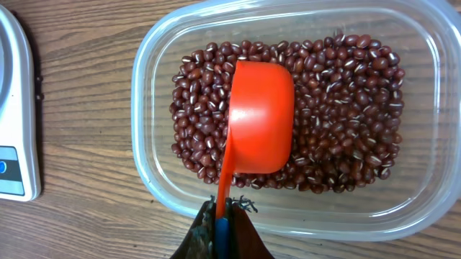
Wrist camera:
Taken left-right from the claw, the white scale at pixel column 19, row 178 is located 8.7 inches to the left.
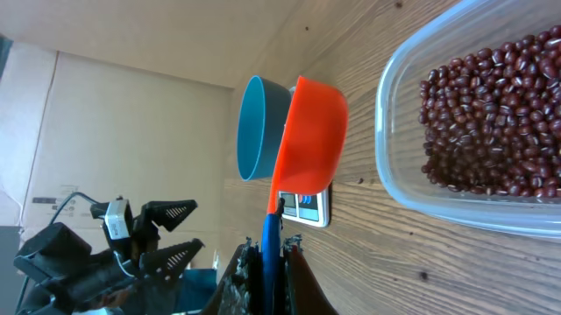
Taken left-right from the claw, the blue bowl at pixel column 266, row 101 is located 0.7 inches to the left.
